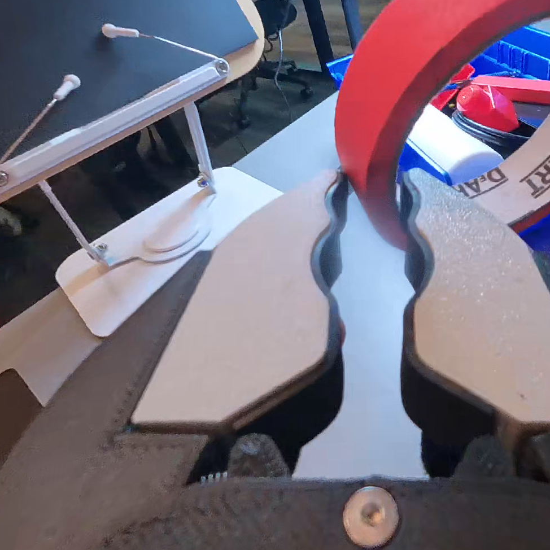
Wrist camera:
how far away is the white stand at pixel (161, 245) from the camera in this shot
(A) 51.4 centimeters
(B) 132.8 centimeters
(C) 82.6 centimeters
(A) 51.4 centimeters

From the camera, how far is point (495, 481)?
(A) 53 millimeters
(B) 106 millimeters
(A) 53 millimeters

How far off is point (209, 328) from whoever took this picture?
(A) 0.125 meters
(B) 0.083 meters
(B) 0.083 meters

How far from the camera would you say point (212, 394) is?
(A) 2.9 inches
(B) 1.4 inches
(A) 2.9 inches

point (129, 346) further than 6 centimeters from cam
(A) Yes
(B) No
(A) Yes

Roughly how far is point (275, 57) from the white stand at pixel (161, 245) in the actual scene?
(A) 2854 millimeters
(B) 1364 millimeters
(A) 2854 millimeters

